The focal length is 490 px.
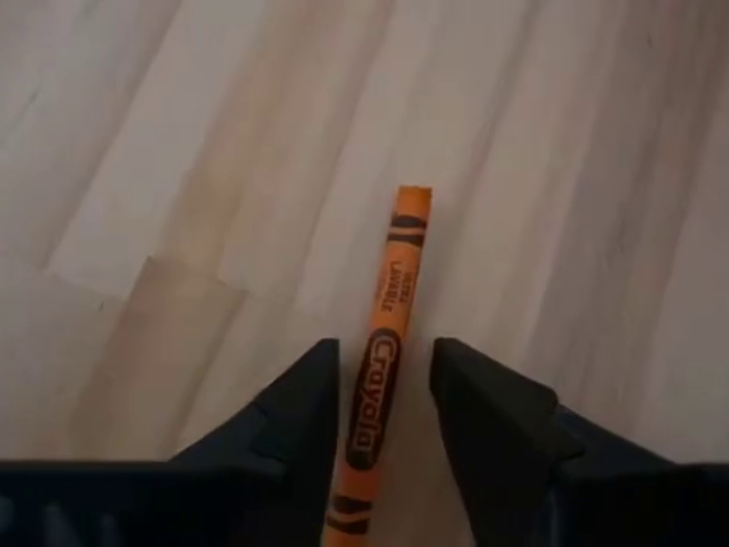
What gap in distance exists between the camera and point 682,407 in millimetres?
98

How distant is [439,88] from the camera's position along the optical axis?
0.371ft

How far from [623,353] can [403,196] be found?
2.17 inches

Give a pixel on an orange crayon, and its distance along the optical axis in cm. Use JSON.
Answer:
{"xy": [380, 363], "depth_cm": 9.7}

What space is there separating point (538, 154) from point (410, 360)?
0.05 m

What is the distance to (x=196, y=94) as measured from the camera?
114mm

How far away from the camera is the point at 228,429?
64 mm

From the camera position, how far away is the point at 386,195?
0.355 ft

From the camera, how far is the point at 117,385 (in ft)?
0.33

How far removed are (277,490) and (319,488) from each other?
2.9 cm

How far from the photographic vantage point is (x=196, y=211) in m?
0.11

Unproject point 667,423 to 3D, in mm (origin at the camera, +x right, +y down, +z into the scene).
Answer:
(60, 30, 98)

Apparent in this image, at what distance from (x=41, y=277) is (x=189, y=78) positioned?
0.06 metres

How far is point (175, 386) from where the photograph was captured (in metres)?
0.10

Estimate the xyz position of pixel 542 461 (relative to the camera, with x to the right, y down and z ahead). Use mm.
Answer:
(22, 23, 62)
